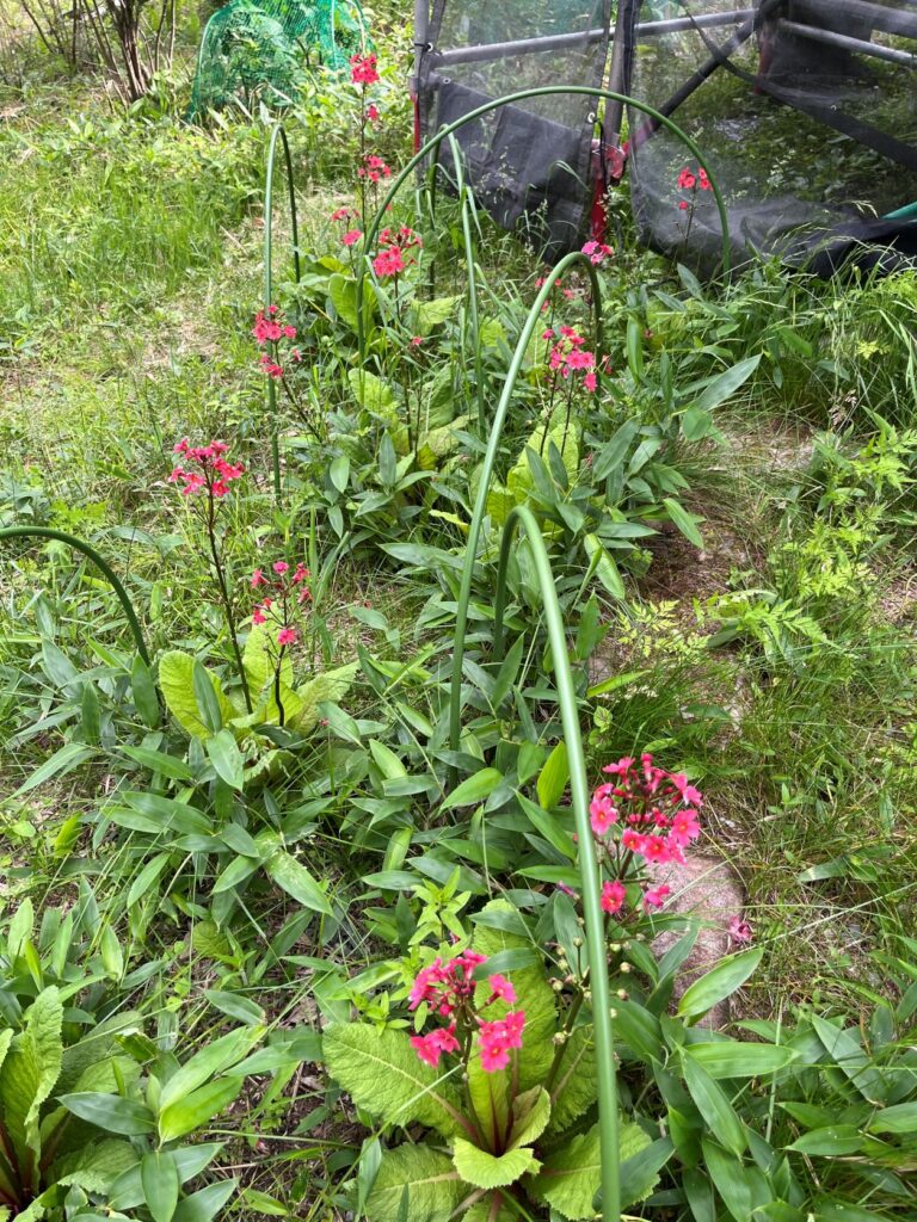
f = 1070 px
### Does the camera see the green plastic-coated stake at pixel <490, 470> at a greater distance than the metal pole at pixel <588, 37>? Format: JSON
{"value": false}

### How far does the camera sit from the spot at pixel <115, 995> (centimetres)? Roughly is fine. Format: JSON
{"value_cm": 119}

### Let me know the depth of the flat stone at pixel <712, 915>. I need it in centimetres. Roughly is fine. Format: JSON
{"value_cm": 123}

